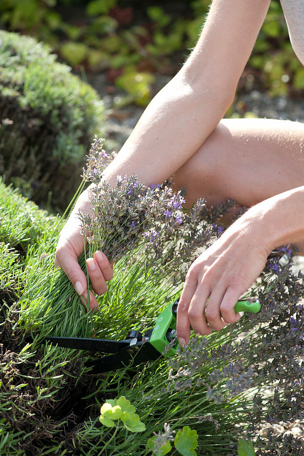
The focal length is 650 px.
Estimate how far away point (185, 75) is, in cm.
88.0
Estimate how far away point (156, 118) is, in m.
0.84
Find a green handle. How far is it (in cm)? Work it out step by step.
Pixel: (171, 324)
Edges: (150, 337), (258, 301)
Span in the image = √((258 − 150)² + (337 − 301)²) = 114 px
True span ≈ 12.5 cm
Depth = focal length × true span / span in the image = 650 × 12.5 / 114 = 71.3 cm
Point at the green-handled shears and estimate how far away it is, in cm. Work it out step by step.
Pixel: (138, 342)
Edges: (43, 340), (259, 309)
Span in the image = √((259 − 43)² + (340 − 309)²) = 218 px
True span ≈ 24.4 cm
Depth = focal length × true span / span in the image = 650 × 24.4 / 218 = 72.8 cm
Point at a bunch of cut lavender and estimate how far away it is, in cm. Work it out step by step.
Pixel: (126, 210)
Edges: (83, 175), (172, 233)
Span in the image = √((172 − 83)² + (233 − 175)²) = 106 px
True span ≈ 12.1 cm
Depth = focal length × true span / span in the image = 650 × 12.1 / 106 = 74.2 cm
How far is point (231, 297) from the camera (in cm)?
66.3
